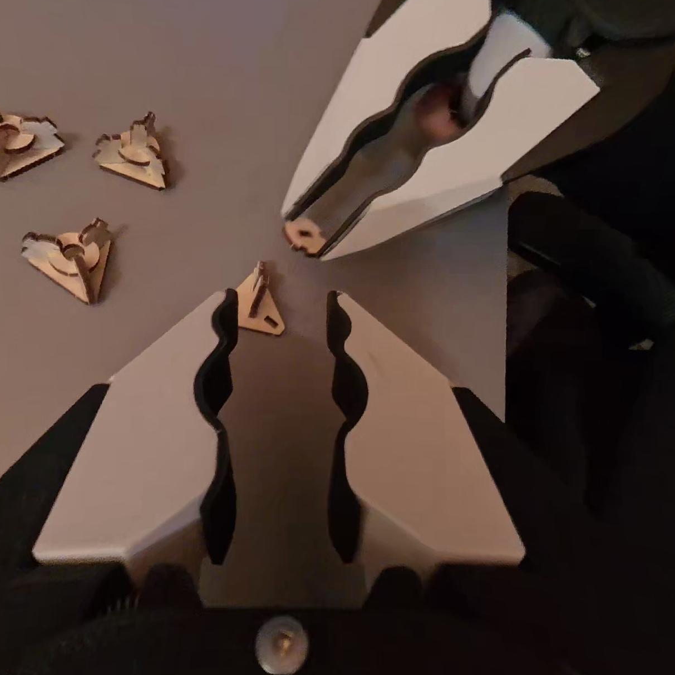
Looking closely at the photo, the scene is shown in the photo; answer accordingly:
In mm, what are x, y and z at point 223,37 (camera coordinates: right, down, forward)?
(-65, -168, 245)

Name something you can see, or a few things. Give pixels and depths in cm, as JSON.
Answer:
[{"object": "small wooden triangle", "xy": [260, 308], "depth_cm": 18.7}, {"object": "washer", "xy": [304, 235], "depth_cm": 16.9}]

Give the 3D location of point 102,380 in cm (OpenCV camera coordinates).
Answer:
(-8.5, 1.5, 15.2)

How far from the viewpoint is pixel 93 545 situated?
6.0 centimetres

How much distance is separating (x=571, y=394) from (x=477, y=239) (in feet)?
0.37

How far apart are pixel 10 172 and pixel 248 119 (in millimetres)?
115

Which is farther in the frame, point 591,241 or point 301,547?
point 591,241

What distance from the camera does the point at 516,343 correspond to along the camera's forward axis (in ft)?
1.11

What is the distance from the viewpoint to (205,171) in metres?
0.21

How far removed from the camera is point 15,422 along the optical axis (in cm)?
13.6

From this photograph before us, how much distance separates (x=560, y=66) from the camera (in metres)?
0.15

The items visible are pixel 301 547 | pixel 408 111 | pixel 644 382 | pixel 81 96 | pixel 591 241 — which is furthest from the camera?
pixel 591 241

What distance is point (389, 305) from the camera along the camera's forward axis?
219mm

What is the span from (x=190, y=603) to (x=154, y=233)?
16.1cm

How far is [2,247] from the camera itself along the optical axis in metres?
0.15

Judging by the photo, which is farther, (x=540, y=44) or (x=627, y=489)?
(x=627, y=489)

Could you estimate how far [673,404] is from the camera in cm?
23.7

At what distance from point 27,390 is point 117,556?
111mm
